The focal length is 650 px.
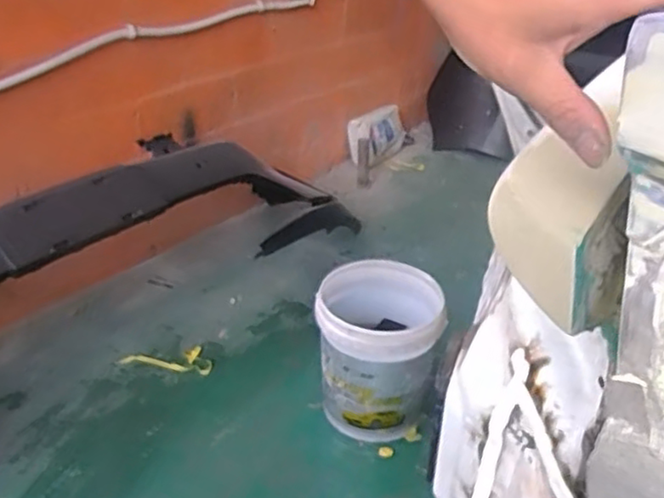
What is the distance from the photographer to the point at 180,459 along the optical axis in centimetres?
146.3

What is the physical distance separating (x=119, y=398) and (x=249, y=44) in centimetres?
120.4

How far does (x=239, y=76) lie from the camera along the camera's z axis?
2134 millimetres

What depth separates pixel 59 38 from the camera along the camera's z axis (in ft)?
5.431

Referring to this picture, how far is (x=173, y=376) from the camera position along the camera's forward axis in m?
1.685

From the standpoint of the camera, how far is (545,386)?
0.522 m

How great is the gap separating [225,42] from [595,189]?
1.854m

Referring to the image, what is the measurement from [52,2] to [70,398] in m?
0.985

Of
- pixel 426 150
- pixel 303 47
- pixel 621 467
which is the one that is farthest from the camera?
pixel 426 150

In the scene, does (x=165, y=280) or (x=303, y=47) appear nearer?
(x=165, y=280)

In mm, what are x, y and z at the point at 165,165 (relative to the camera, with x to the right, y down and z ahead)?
(-418, -210, 1621)

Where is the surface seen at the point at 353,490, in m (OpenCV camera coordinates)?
(0.047, 0.531, 1.420)

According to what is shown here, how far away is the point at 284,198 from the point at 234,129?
33.3 centimetres

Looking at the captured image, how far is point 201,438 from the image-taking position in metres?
1.510

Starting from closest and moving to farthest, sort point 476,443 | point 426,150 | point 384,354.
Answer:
point 476,443 < point 384,354 < point 426,150

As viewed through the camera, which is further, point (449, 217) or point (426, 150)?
point (426, 150)

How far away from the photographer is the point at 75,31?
1.677m

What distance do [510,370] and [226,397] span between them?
3.784 feet

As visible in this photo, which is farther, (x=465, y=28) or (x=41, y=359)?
(x=41, y=359)

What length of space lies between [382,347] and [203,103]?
1.075m

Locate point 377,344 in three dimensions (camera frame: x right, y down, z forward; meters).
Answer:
(0.095, 0.198, 1.341)

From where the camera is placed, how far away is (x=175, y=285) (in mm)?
2021

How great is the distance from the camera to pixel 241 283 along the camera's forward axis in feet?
6.642
